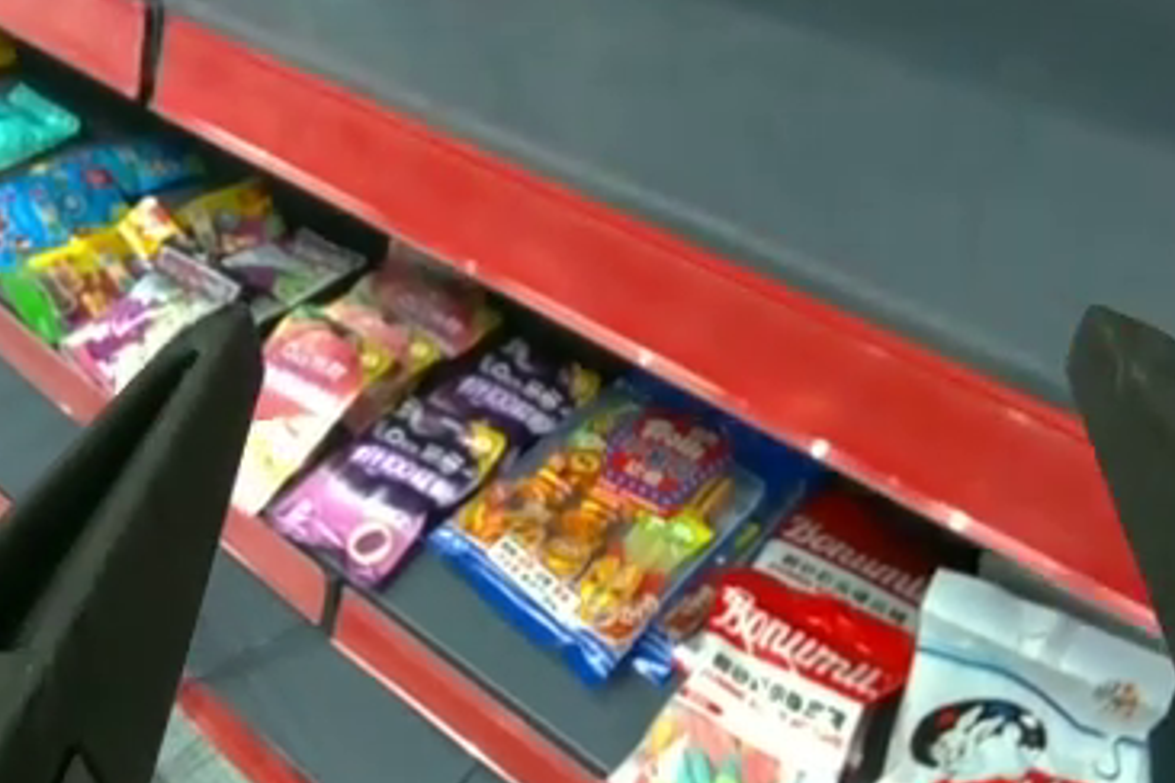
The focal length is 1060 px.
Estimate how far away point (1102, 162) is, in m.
0.346
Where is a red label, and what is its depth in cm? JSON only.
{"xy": [791, 627], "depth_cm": 65.2}
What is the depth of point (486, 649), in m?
0.696
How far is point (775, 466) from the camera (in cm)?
76.6
